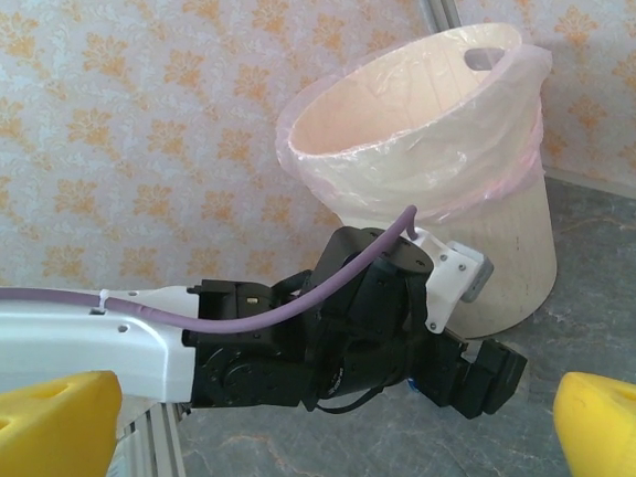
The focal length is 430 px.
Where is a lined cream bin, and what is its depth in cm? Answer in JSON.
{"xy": [430, 126], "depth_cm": 35.1}
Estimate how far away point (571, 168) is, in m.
0.696
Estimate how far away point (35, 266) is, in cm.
57.1
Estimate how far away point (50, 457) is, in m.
0.072
